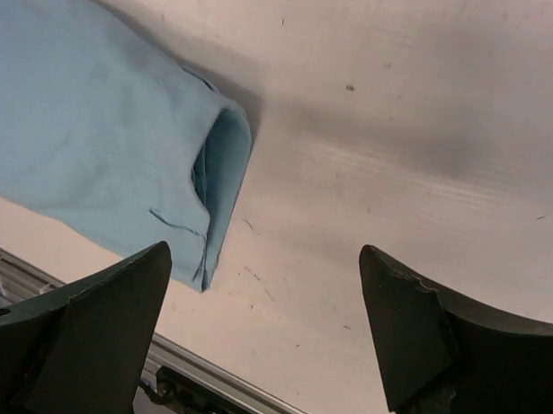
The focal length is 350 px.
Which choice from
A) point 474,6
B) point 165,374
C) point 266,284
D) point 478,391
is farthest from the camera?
point 165,374

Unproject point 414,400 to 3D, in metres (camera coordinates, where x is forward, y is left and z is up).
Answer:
(0.089, -0.036, -0.050)

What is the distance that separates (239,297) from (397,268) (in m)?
0.210

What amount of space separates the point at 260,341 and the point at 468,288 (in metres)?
0.184

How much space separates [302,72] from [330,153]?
48 millimetres

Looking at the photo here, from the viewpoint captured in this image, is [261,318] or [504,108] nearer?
[504,108]

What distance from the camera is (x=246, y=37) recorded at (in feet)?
0.662

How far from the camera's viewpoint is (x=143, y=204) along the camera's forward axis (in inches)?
11.44

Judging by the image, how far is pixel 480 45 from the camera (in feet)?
0.517

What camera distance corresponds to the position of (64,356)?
7.6cm

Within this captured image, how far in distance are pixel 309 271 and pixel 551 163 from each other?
0.156 m

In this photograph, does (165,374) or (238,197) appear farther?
(165,374)

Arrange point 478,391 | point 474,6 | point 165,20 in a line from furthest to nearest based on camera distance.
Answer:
point 165,20
point 474,6
point 478,391

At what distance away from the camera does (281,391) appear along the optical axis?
33.5 cm

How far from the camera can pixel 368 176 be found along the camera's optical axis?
0.207 meters

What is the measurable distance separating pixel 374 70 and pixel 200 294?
24.0 centimetres

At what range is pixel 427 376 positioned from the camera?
0.081 metres

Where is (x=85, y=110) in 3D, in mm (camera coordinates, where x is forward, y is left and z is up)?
(266, 144, 73)

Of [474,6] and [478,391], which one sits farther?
[474,6]

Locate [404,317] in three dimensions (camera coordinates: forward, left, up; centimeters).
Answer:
(9.7, -3.6, -3.1)

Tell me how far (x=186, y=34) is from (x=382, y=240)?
176 mm

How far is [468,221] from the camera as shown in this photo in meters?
0.193

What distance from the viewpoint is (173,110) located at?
0.226m
